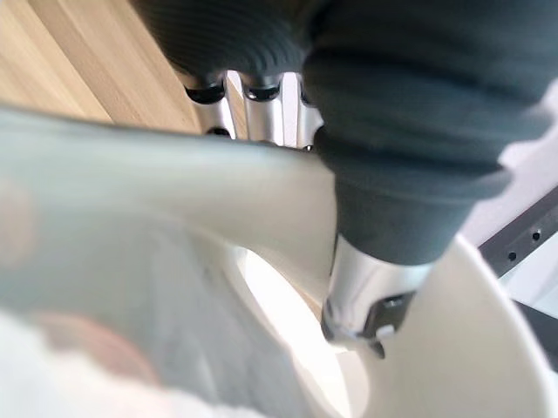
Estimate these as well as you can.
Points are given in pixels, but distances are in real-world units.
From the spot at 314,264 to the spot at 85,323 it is 102 mm.
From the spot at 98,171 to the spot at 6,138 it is 30 mm.
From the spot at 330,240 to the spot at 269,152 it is 34 mm.
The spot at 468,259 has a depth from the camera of 79 mm.
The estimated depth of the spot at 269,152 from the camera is 75 mm.
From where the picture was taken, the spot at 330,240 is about 85 mm away.
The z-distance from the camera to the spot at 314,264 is 92 mm.
